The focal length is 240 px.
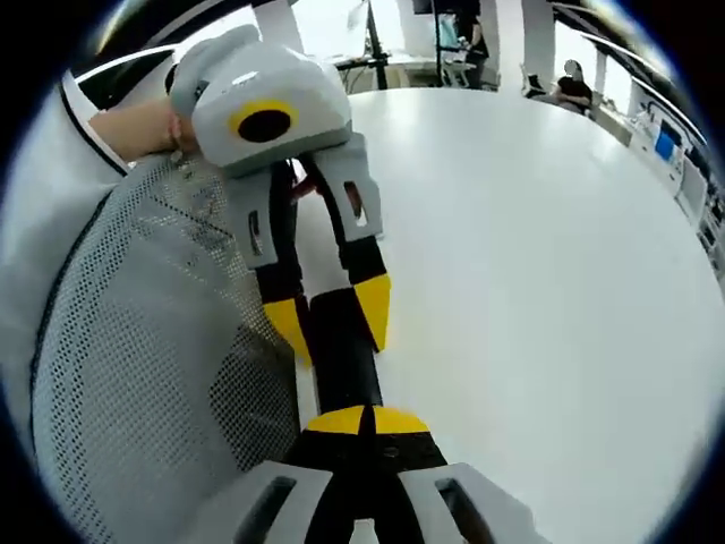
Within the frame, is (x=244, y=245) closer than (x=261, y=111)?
No

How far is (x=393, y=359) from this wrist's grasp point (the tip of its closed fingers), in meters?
0.027

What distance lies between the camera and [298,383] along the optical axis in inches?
5.95

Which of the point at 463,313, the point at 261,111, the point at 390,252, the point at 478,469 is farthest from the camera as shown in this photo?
the point at 390,252

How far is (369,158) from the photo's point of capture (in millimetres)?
290

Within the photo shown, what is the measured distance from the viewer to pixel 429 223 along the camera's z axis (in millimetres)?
210

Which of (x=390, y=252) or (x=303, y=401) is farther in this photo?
(x=390, y=252)

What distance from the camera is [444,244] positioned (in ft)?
0.641

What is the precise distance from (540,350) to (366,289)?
0.440 feet

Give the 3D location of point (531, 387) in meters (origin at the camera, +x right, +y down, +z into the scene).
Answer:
(0.114, 0.067, 0.123)

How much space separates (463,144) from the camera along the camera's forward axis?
291mm

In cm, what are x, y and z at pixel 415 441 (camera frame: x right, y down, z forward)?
(1.8, 5.4, 7.1)

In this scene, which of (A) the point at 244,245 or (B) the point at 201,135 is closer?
(B) the point at 201,135

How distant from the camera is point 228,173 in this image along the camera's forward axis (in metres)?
0.109

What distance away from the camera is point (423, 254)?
0.193 m

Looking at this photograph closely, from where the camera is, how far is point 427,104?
0.417 m

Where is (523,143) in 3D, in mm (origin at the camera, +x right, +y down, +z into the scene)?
(280, -255, 291)

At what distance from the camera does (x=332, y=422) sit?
88 mm

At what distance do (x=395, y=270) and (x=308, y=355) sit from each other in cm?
9.3

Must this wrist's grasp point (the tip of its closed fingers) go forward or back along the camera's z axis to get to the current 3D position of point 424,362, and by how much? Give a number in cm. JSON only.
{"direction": "forward", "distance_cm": 2.1}

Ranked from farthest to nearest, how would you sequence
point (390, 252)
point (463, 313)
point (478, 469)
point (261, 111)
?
point (390, 252)
point (463, 313)
point (478, 469)
point (261, 111)

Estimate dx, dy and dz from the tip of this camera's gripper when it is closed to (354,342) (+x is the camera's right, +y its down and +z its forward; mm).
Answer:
(-18, -21, 24)

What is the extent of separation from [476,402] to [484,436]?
0.079 feet

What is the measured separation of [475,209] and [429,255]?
0.267 ft

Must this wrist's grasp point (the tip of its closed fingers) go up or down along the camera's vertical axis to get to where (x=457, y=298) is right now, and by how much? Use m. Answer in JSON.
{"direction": "up", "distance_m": 0.048}

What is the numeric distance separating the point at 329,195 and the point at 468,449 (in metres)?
0.177
